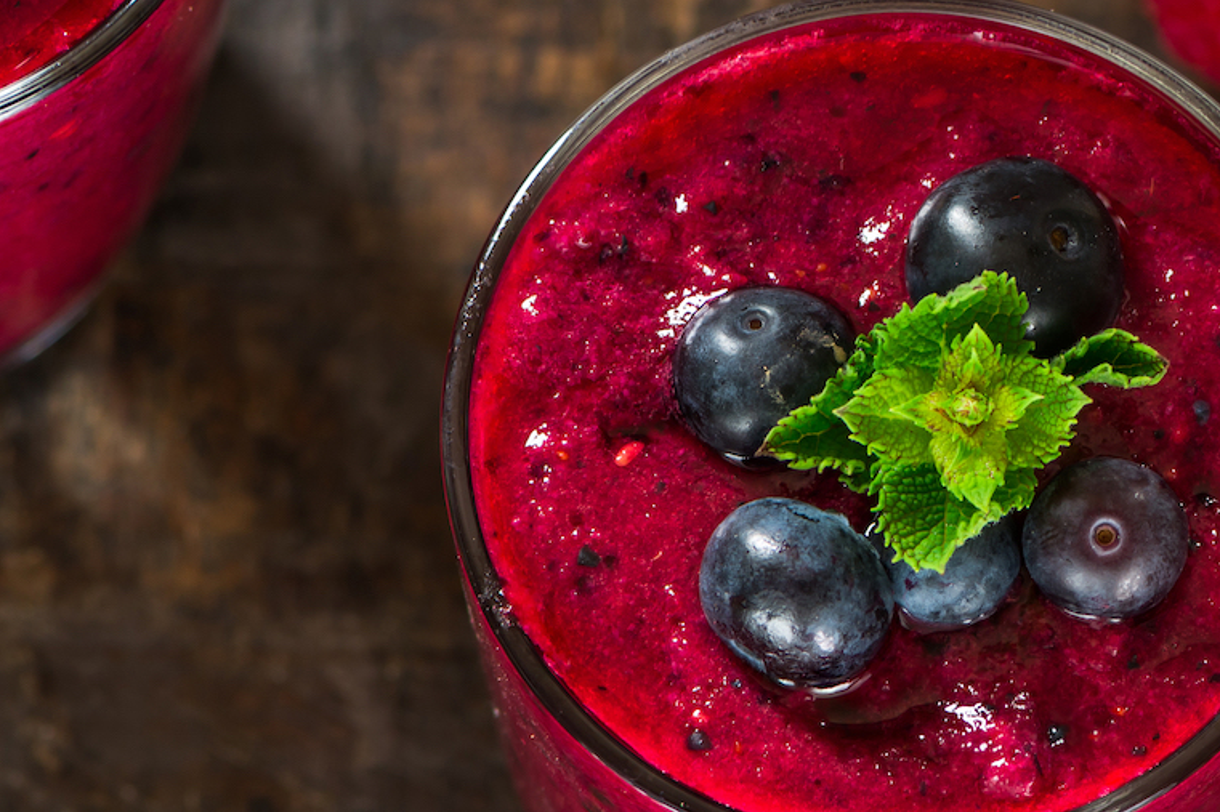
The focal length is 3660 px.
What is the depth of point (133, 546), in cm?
35.6
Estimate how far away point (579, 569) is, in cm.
28.4
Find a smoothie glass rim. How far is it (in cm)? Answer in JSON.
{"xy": [1108, 798], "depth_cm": 27.9}
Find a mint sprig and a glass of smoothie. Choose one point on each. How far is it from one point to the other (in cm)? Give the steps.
Mint sprig: at (954, 414), depth ≈ 26.8 cm
Glass of smoothie: at (954, 734), depth ≈ 28.0 cm
Offset in the image plane ≈ 2.4 cm
Depth offset = 28.0 − 26.8 = 1.2 cm
Straight-line distance = √(offset in the image plane² + depth offset²) = √(2.4² + 1.2²) = 2.7 cm
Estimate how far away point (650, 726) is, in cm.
28.2
